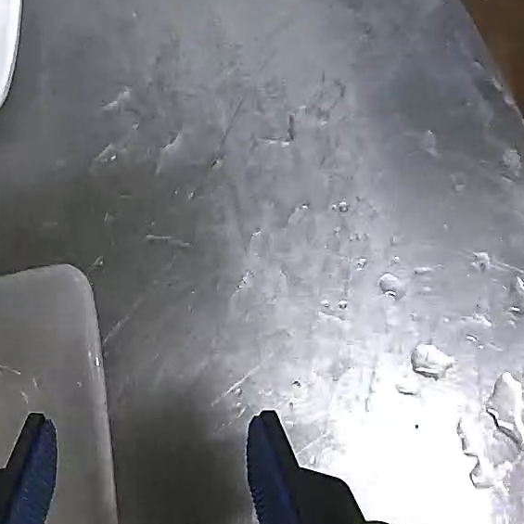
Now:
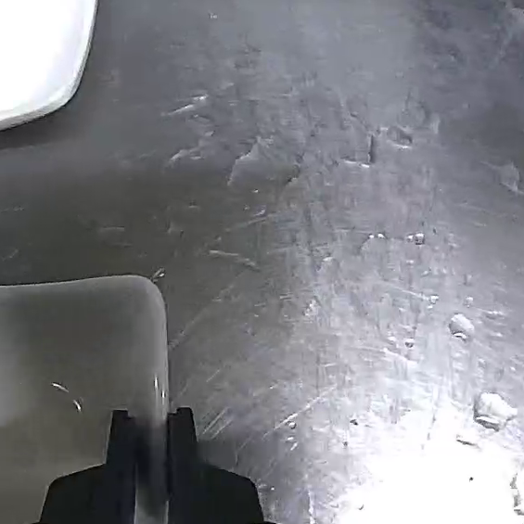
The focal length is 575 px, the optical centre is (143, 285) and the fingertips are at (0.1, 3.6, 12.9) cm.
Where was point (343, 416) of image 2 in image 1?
[286, 379]
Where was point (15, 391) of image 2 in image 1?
out of view
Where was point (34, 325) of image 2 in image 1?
out of view
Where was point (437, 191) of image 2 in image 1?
[358, 161]
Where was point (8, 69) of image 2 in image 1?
out of view
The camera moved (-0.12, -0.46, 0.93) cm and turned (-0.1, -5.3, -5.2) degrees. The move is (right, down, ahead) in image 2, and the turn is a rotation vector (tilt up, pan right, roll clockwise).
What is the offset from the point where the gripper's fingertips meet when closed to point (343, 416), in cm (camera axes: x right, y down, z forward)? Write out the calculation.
In image 1: (286, 379)
Lens distortion: too large to triangulate
Estimated depth ≈ 14.4 cm
Right of the camera ≈ 5.4 cm
Down from the camera ≈ 3.5 cm
Offset = (right, down, depth) − fingertips = (5.4, 3.5, 14.4) − (0.1, 3.6, 12.9) = (5.3, -0.1, 1.5) cm
Between the fingers? no
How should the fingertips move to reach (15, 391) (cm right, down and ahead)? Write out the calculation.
In image 1: out of view, so can't triangulate
Estimated depth ≈ 14.9 cm
Right of the camera ≈ -3.4 cm
Down from the camera ≈ 2.9 cm
Offset = (right, down, depth) − fingertips = (-3.4, 2.9, 14.9) − (0.1, 3.6, 12.9) = (-3.5, -0.7, 2.0) cm
Between the fingers? no
